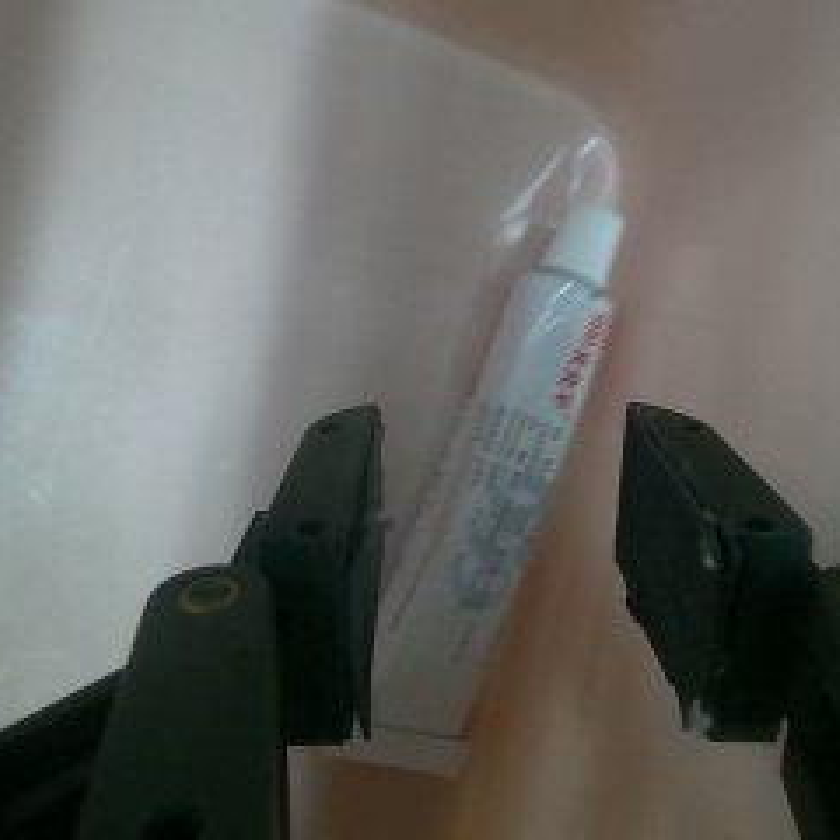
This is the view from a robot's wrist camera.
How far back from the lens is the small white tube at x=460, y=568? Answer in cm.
16.8 centimetres

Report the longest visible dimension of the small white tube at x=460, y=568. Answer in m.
0.126 metres

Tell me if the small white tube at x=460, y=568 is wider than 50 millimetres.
No

